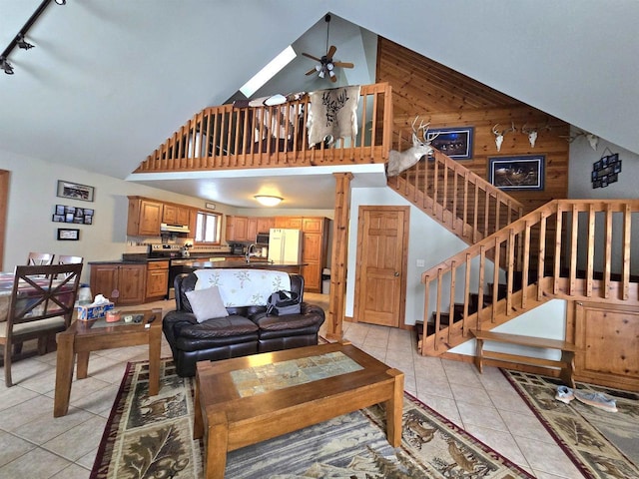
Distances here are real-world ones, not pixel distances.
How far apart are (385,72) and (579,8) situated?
164 inches

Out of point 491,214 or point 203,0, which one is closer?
point 203,0

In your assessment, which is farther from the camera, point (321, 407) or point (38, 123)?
point (38, 123)

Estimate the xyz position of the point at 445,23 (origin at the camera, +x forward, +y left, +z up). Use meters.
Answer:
(2.71, -1.31, 2.24)

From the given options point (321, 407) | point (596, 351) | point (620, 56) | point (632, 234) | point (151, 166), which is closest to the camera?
point (321, 407)

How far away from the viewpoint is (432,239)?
4.26m

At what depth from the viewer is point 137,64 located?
10.5 ft

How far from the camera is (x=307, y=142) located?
156 inches

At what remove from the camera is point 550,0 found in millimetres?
2082

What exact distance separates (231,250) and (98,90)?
16.4ft

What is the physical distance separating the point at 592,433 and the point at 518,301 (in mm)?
1307

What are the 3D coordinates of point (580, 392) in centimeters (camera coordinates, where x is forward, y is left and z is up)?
(242, -242, -142)

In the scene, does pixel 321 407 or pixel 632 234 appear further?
pixel 632 234

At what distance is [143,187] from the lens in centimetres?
520

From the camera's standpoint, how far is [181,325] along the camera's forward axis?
8.17ft

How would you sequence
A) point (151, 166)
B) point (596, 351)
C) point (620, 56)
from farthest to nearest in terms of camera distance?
1. point (151, 166)
2. point (596, 351)
3. point (620, 56)

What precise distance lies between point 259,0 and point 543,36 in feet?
10.3

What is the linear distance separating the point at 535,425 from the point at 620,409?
978 mm

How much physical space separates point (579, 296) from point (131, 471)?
4077mm

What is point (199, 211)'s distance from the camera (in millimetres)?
6512

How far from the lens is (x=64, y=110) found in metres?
3.38

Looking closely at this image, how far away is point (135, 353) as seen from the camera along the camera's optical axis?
9.59 feet

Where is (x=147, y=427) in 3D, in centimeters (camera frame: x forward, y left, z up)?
(177, 117, -128)
